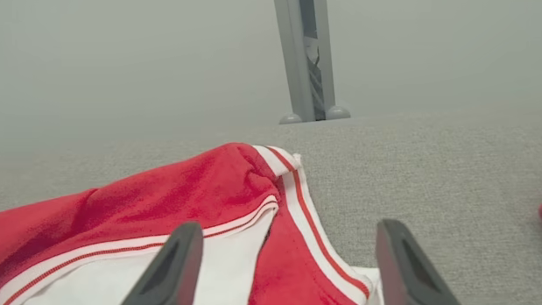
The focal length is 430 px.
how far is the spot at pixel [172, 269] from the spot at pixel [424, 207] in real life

I get 20.5 cm.

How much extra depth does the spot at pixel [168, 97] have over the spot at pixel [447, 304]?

Roughly 64.9 cm farther from the camera.

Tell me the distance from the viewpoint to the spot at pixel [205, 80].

70.6 cm from the camera.

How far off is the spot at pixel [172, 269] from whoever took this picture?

Roughly 8.6 cm from the viewpoint.

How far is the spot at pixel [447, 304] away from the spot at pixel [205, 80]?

I'd say 66.0 cm.

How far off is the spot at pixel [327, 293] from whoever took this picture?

17.3 cm from the camera.

